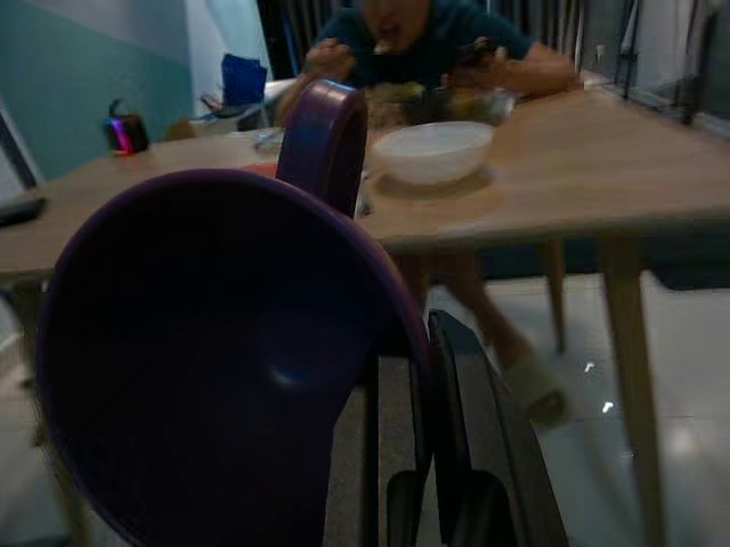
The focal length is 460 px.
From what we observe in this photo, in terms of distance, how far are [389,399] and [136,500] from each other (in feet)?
0.232

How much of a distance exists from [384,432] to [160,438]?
0.078m

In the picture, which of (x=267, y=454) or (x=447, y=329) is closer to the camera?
(x=447, y=329)

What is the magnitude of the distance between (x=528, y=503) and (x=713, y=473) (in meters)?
1.128

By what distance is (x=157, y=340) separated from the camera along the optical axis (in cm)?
12.6

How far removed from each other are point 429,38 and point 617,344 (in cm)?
75.2

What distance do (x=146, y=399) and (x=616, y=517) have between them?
98.7cm

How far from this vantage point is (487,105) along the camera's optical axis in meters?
0.857

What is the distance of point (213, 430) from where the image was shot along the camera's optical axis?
13.2 centimetres

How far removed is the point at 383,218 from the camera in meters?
0.500

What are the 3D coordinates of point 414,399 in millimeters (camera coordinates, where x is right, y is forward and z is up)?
(8, 76, -22)

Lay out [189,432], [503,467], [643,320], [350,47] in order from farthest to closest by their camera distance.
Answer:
[350,47] > [643,320] > [189,432] > [503,467]

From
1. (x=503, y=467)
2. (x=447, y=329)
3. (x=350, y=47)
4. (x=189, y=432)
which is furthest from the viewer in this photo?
(x=350, y=47)

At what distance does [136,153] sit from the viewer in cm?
103.7

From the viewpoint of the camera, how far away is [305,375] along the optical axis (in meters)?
0.142

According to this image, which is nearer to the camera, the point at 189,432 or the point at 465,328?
the point at 465,328

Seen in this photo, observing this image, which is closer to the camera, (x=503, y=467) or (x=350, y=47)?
(x=503, y=467)

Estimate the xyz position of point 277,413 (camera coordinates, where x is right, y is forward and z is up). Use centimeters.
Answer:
(-2.6, 13.9, -4.5)

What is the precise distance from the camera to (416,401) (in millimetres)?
76

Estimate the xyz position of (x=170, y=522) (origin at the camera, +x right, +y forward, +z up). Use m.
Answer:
(-0.044, 0.106, -0.059)

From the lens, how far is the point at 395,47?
1.023 m

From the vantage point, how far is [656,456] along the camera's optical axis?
0.663 metres

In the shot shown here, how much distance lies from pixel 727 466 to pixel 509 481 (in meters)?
1.154
